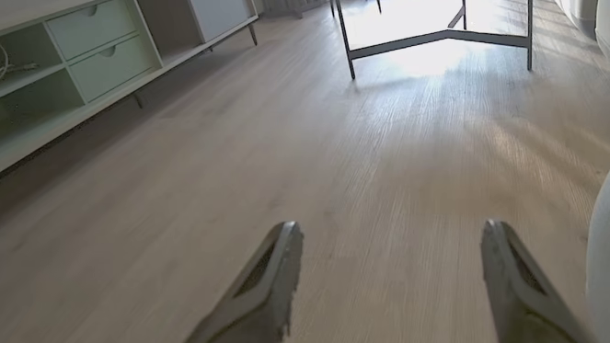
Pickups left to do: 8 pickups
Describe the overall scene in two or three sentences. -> This is a low view across the floor of a room, with two gripper fingers reaching in from the bottom. A low cabinet with drawers and open shelves stands on the left, and thin dark legs of a piece of furniture are visible at the top. Bright light reflects off the floor in the background, and pale rounded shapes show along the right edge.
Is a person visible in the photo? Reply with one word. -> No
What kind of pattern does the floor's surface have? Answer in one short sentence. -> The floor has a streaky wood-grain pattern.
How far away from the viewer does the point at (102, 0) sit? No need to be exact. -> 6 ft
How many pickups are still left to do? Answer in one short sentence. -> There are 8 pickups left to do.
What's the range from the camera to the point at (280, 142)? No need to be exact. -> 5 ft
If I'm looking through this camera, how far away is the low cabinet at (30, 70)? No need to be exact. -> 6 ft
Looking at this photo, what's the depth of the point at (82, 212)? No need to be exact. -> 5 ft
